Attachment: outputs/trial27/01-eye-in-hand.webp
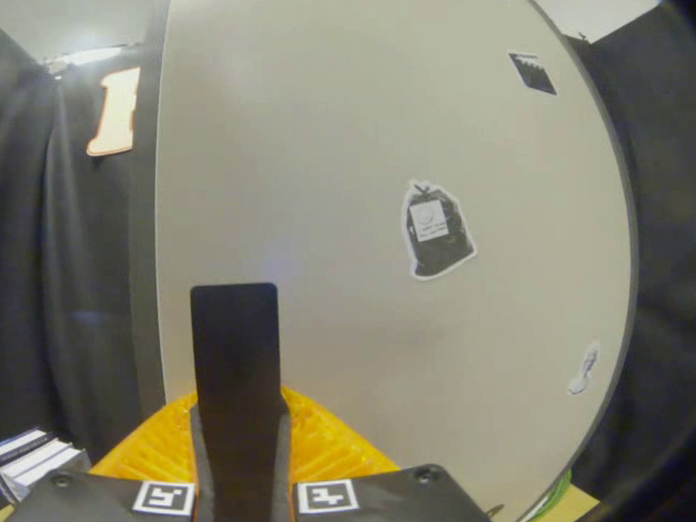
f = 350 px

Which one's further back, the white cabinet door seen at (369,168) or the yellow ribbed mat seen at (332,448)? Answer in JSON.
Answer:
{"estimate": "white cabinet door"}
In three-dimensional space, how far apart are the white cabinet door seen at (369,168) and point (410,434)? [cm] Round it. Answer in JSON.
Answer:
{"estimate_cm": 16}
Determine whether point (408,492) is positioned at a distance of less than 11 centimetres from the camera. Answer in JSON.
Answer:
{"estimate": true}
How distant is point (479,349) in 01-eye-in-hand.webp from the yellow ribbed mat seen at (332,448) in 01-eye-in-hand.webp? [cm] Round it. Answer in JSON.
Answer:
{"estimate_cm": 11}
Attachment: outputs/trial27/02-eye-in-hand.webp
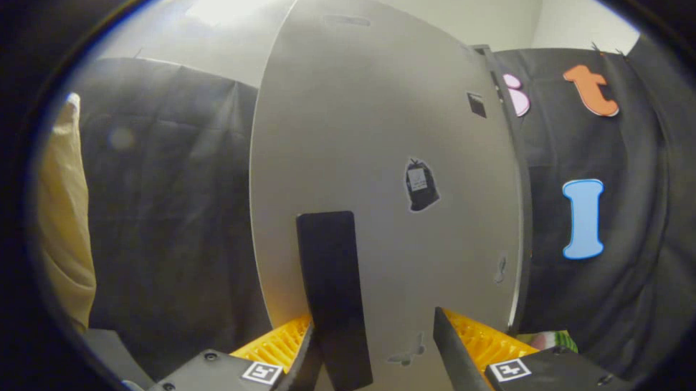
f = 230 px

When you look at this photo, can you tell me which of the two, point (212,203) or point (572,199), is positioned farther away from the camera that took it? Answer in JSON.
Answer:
{"estimate": "point (212,203)"}
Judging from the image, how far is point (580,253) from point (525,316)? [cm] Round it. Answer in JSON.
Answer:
{"estimate_cm": 33}
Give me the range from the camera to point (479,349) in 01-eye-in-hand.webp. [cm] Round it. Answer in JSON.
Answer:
{"estimate_cm": 18}
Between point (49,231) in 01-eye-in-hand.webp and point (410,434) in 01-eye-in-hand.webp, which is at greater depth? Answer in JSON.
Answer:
{"estimate": "point (49,231) in 01-eye-in-hand.webp"}
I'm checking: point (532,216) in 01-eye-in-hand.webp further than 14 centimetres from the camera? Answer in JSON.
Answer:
{"estimate": true}
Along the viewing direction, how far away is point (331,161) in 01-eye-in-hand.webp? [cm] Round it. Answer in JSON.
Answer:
{"estimate_cm": 17}
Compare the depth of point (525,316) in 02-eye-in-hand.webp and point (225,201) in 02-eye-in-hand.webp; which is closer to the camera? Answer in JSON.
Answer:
{"estimate": "point (525,316) in 02-eye-in-hand.webp"}
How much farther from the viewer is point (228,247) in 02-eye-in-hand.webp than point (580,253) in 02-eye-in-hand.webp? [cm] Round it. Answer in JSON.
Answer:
{"estimate_cm": 41}
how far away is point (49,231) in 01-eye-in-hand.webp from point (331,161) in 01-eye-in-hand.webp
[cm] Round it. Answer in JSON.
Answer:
{"estimate_cm": 86}
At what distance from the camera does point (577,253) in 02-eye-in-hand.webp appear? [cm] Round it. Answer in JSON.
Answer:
{"estimate_cm": 44}
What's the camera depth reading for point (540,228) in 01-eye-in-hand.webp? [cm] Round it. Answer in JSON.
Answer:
{"estimate_cm": 19}
